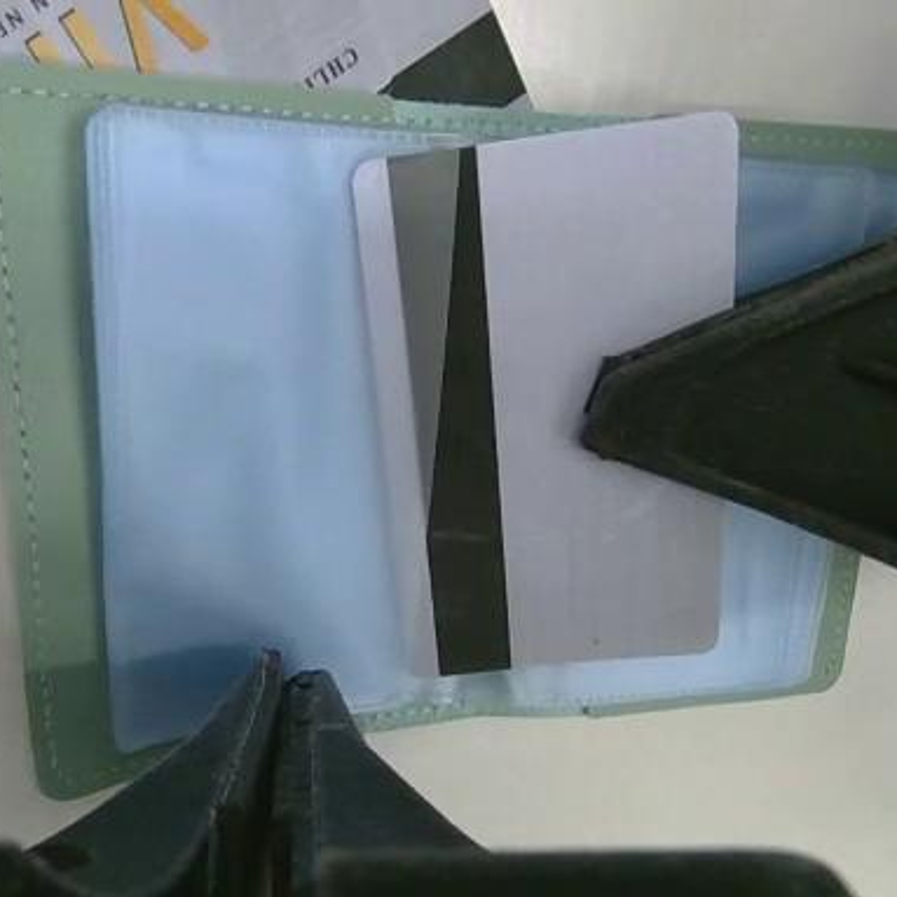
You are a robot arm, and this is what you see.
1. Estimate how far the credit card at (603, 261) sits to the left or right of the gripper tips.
Right: 1.9 in
